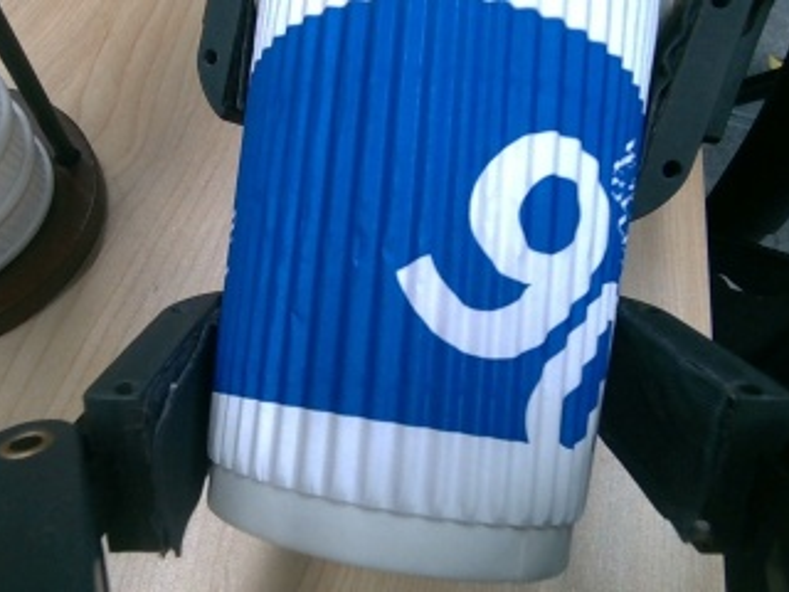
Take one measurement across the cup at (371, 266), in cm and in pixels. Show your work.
True size ~ 5.1 cm
Endpoints: (231, 249), (615, 297)
Size in the image = sqrt((615 - 231)**2 + (297 - 249)**2) = 387 px
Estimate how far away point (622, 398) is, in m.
0.083
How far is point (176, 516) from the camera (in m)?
0.072
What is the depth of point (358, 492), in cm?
6.0
